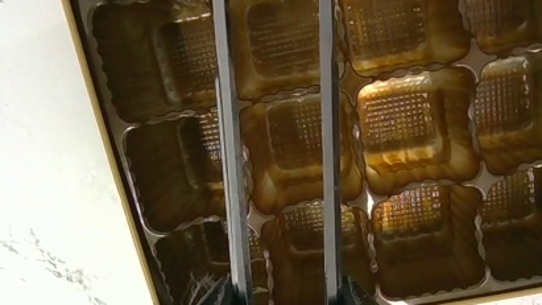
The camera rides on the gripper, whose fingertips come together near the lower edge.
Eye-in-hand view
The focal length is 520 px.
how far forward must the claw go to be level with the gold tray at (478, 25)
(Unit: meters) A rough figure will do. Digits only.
0.09
